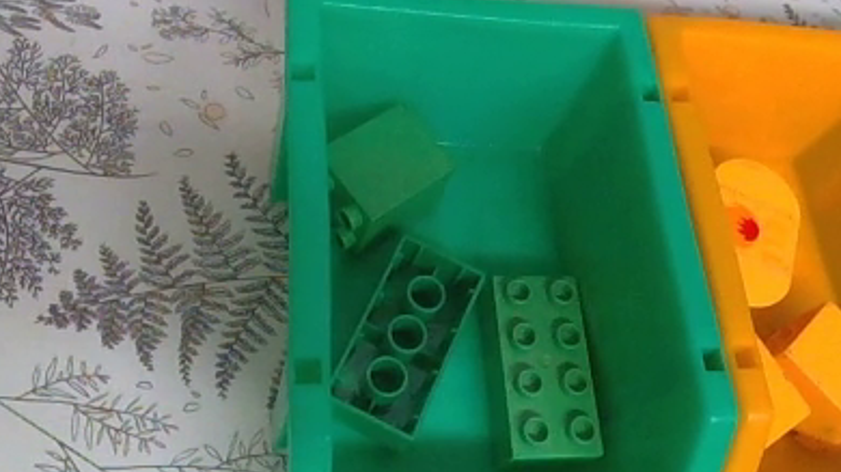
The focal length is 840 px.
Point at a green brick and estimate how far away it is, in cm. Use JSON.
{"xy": [425, 292], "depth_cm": 29.0}
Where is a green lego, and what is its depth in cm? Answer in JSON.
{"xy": [546, 404], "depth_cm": 27.8}
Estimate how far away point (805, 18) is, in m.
0.421
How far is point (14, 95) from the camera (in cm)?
30.7
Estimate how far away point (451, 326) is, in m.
0.287
